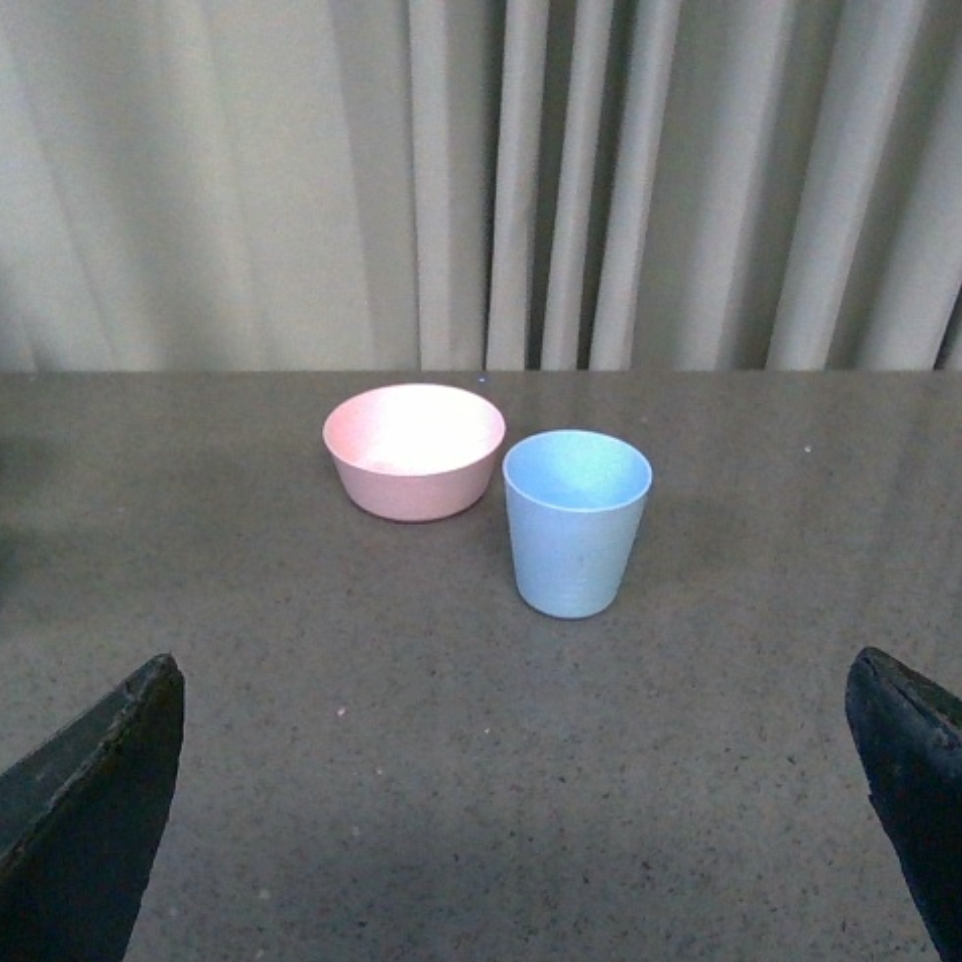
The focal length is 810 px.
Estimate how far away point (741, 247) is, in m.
0.656
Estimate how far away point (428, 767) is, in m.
0.364
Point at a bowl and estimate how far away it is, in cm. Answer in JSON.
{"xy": [412, 444], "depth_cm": 59.2}
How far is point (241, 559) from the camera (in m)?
0.495
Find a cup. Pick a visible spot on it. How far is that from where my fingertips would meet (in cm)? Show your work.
Where the fingertips would meet: at (509, 674), depth ≈ 10.0 cm
Cup: at (577, 485), depth ≈ 45.9 cm
Forward = object depth - fingertip depth = 45.9 - 10.0 = 35.9 cm
Right of the fingertips ≈ 6.7 cm
Down from the fingertips ≈ -2.7 cm
Total distance = sqrt(forward^2 + right^2 + down^2) = sqrt(35.9^2 + 6.7^2 + (-2.7)^2) = 36.6 cm
